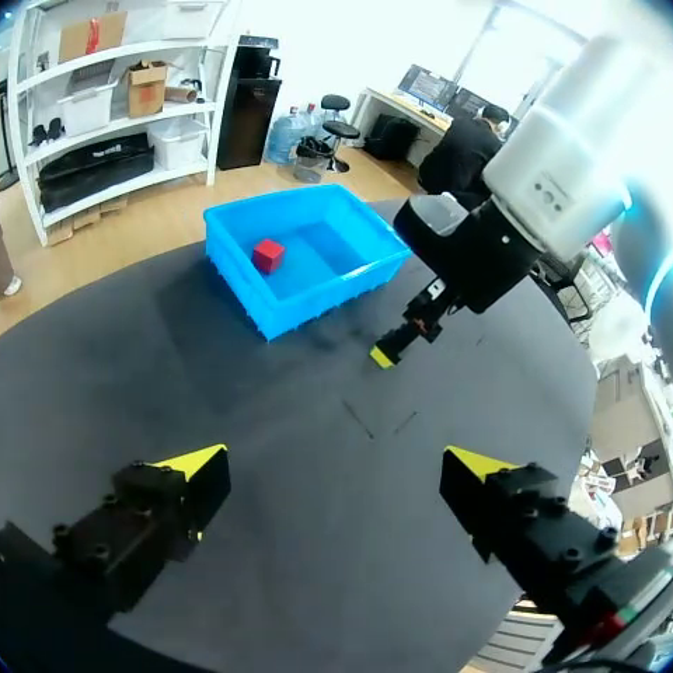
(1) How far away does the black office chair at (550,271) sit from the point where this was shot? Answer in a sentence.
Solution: From where the picture was taken, the black office chair at (550,271) is about 58.8 in away.
